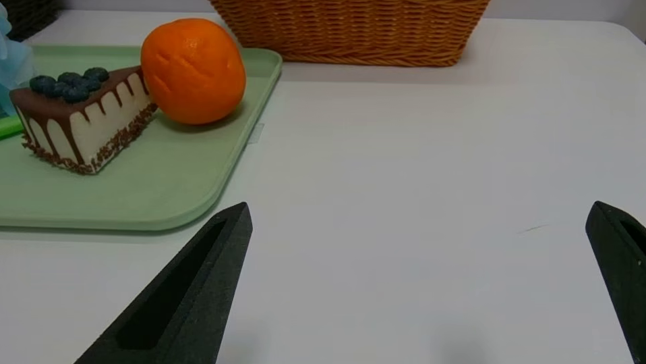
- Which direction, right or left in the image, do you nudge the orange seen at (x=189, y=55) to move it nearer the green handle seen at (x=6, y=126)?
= left
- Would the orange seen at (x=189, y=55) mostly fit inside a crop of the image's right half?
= no
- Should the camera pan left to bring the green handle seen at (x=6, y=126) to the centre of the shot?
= yes
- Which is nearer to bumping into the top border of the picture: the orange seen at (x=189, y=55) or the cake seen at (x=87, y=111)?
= the orange
